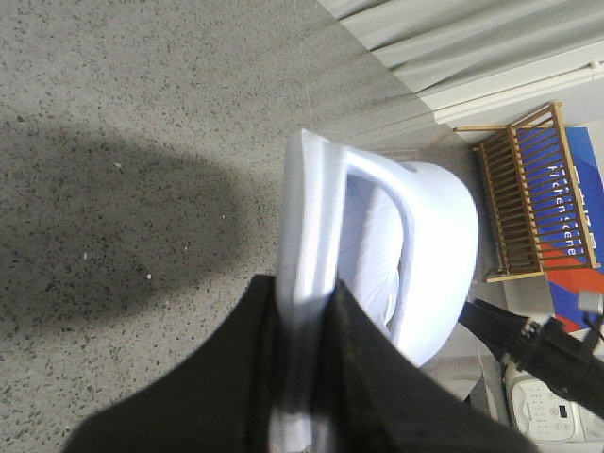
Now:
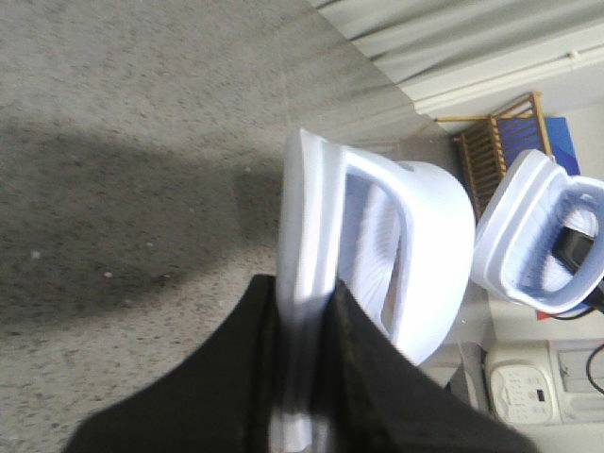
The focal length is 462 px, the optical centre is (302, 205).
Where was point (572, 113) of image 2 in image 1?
[594, 124]
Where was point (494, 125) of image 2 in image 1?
[514, 136]
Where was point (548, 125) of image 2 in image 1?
[570, 135]
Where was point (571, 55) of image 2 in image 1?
[593, 65]
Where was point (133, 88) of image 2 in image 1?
[169, 98]
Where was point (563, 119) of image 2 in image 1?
[585, 129]
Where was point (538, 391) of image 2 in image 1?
[560, 407]
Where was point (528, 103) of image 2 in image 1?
[549, 113]
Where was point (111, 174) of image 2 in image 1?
[149, 180]
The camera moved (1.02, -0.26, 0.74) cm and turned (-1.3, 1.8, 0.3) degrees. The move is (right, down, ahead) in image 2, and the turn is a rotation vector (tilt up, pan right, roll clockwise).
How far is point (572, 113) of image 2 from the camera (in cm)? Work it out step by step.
Same point in image 1: (594, 124)
Lens distortion: small
Without the rotation = (594, 124) rotated by (1.3, -1.8, -0.3) degrees = (575, 113)
Parallax in x = 575 - 572 = 3 px, too small to triangulate
Depth ≈ 152.7 cm
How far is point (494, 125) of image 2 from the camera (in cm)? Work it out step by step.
Same point in image 1: (514, 136)
Lens distortion: small
Without the rotation = (514, 136) rotated by (1.3, -1.8, -0.3) degrees = (497, 125)
Parallax in x = 497 - 494 = 3 px, too small to triangulate
Depth ≈ 141.5 cm
